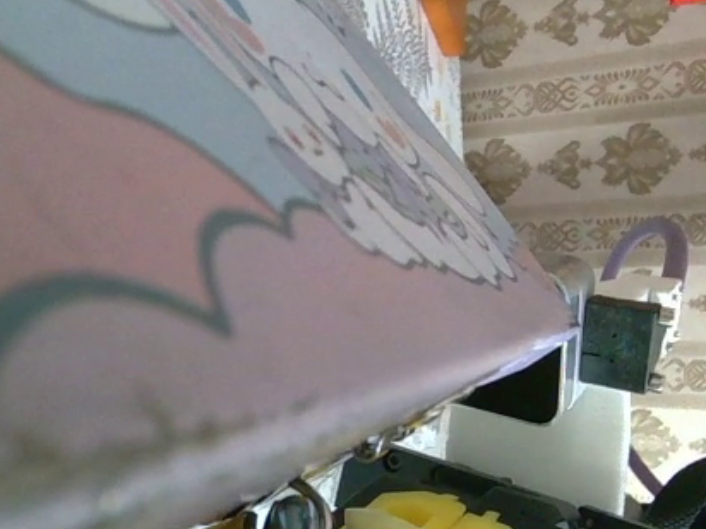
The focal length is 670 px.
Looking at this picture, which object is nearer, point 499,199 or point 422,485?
point 422,485

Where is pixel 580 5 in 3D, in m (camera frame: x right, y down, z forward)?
(0.220, -0.252, 0.689)

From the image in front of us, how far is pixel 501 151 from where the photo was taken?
2.373 ft

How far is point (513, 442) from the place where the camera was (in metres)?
0.194

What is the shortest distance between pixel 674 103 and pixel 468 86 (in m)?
0.196

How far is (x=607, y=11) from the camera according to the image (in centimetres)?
68.1

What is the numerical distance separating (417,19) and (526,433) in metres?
0.422

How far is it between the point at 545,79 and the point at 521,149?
7.2 cm

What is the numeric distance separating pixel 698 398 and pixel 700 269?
12.5 cm

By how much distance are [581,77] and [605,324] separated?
57.6 cm

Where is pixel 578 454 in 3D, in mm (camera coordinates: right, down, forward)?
(62, 53, 187)

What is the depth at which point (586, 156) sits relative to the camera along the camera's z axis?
693 millimetres

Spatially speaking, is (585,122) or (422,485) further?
(585,122)

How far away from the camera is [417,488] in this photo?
184 millimetres

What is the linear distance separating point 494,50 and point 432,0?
0.191m

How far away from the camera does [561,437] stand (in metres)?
0.188

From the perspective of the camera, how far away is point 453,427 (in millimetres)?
202

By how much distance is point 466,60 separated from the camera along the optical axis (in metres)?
0.732

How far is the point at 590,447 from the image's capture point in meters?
0.186

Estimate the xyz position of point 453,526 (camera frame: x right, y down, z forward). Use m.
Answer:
(0.024, 0.064, 0.161)
